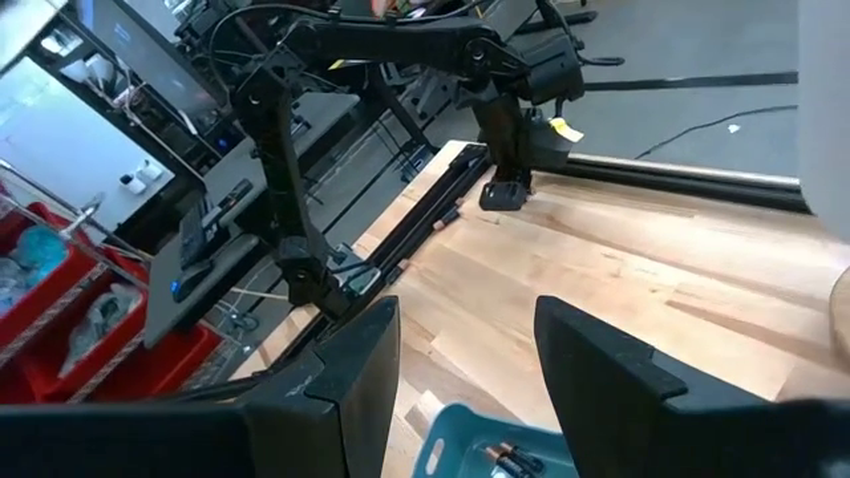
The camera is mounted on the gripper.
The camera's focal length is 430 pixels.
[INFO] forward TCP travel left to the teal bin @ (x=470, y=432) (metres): 0.245
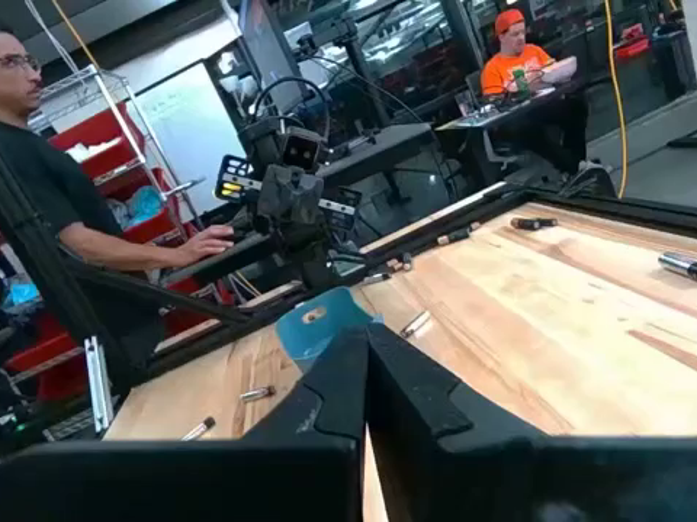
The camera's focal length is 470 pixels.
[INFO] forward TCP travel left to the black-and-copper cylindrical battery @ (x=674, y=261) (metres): 0.297
